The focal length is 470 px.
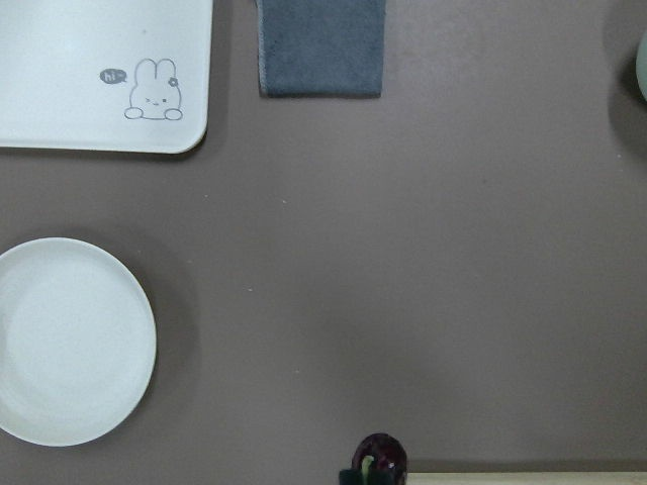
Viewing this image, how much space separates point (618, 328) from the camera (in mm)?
450

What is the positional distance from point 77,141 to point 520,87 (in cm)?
45.0

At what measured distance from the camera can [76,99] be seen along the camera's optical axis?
1.582 feet

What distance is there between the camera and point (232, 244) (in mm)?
470

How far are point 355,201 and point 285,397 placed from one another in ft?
0.677

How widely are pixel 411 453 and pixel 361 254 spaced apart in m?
0.200

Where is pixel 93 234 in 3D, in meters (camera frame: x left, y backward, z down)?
(0.236, -0.477, -0.006)

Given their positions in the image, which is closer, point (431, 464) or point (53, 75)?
point (431, 464)

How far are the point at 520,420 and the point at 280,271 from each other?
27.4cm

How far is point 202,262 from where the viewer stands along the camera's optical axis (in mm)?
471

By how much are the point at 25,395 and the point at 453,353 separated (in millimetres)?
428

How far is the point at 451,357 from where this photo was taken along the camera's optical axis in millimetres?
456

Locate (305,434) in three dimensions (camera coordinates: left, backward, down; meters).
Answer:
(0.019, -0.460, 0.191)

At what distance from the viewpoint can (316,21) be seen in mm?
466

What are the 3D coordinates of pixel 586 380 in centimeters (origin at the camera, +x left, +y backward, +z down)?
(-25.2, -45.0, 13.4)

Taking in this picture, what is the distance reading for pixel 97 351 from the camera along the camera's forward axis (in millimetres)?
467

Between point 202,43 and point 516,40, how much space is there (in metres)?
0.315

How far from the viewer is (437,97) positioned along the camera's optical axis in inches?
18.35

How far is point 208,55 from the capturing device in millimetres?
478
